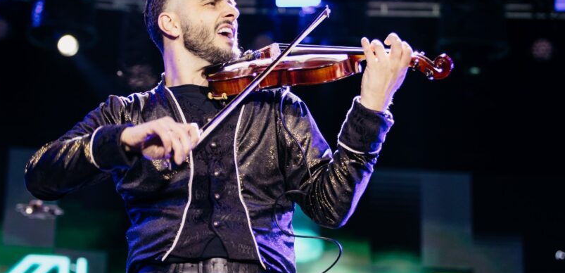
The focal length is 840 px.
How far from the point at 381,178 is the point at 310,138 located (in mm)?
4761

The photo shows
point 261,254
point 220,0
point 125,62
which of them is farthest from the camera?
point 125,62

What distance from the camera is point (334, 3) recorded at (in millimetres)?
6948

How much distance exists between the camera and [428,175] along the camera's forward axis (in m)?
7.66

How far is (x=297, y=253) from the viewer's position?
7.43 metres

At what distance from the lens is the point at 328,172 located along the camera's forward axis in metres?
2.73

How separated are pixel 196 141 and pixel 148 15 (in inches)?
47.1

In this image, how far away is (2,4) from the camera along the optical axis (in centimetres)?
717

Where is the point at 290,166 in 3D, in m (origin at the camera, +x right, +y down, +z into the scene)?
(0.03, 0.10, 2.88)

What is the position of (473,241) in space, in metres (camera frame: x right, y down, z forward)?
(1.70, 0.94, 7.56)

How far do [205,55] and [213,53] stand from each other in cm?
3

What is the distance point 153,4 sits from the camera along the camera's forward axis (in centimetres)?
329

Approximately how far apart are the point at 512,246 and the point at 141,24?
12.5 feet

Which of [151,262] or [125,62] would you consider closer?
[151,262]

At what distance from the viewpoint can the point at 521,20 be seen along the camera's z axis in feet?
24.9

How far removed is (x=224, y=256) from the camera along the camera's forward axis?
2585mm

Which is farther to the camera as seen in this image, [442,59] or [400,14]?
[400,14]

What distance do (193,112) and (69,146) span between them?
0.50 m

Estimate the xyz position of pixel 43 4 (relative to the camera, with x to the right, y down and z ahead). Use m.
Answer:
(-1.96, -1.08, 6.81)

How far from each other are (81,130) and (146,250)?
0.47 metres

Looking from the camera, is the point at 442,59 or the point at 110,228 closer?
the point at 442,59

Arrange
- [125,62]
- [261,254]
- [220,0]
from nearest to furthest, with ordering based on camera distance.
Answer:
[261,254] < [220,0] < [125,62]

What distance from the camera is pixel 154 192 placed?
2.75m
